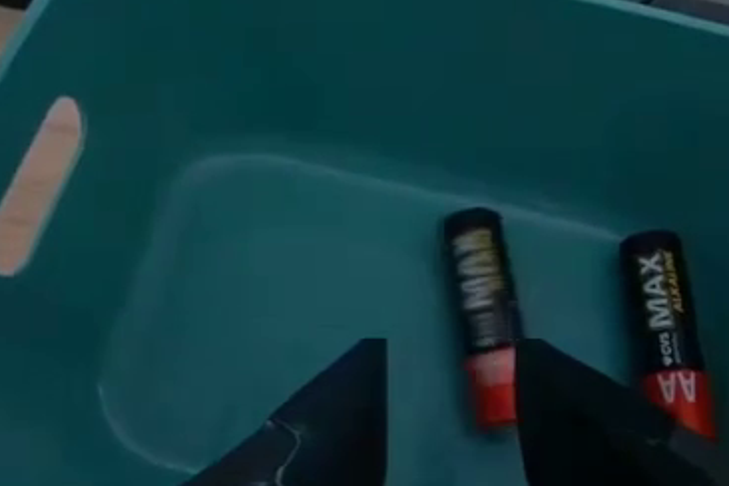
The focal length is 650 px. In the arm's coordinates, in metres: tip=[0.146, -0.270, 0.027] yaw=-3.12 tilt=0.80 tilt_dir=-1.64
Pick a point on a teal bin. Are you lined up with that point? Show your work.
Teal bin: at (240, 130)
Going straight down, the gripper lands at: (417, 412)
Offset right in the image ~ -0.045 m
Offset up in the image ~ 0.067 m
Image right, in the arm's axes = (cos(yaw), sin(yaw)) = (cos(-3.12), sin(-3.12)) = (-1.000, -0.022)
Image up, in the arm's axes = (-sin(yaw), cos(yaw)) = (0.022, -1.000)
Move = offset right * image right + offset up * image up = -0.045 * (-1.000, -0.022) + 0.067 * (0.022, -1.000) = (0.046, -0.066) m
Target = tip + move = (0.146, -0.270) + (0.046, -0.066) = (0.192, -0.336) m
Length of the move = sqrt(0.046**2 + (-0.066)**2) = 0.080 m
Lined up (within 0.02 m)? 0.080 >= 0.02, so no
